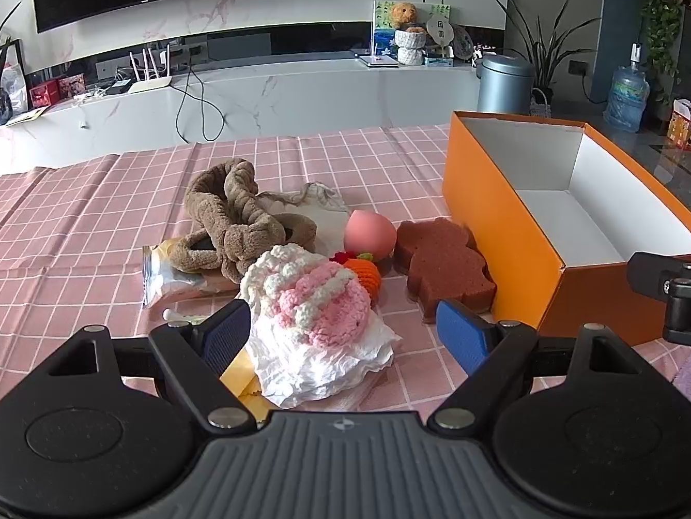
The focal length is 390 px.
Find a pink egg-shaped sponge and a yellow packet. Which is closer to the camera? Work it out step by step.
Pink egg-shaped sponge: pixel (370, 233), depth ≈ 36.9 cm
Yellow packet: pixel (241, 377), depth ≈ 26.9 cm
Depths: 26.9 < 36.9
Answer: yellow packet
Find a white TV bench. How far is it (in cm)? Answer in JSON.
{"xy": [290, 90], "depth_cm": 156.6}
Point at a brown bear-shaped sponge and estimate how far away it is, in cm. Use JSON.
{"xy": [445, 264], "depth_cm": 35.2}
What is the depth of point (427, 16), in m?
1.68
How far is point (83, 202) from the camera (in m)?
0.51
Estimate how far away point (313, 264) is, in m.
0.30
